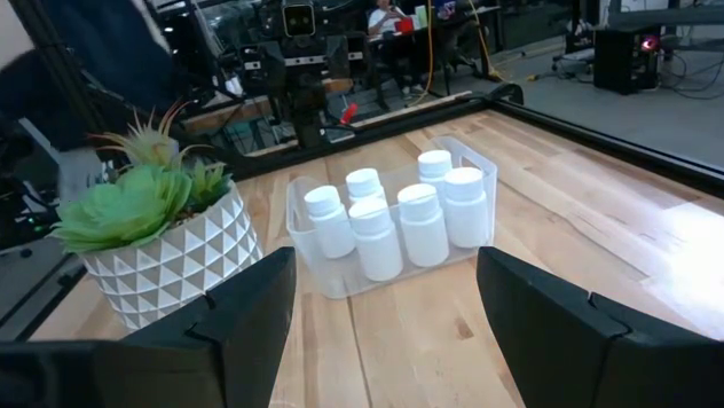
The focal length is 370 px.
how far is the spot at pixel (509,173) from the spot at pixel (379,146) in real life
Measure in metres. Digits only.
0.285
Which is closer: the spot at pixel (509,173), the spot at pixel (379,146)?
spot at pixel (509,173)
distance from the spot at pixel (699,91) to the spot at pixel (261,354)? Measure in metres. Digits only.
3.797
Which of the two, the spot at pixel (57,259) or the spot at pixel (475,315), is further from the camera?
spot at pixel (57,259)
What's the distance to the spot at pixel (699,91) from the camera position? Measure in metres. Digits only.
2.764
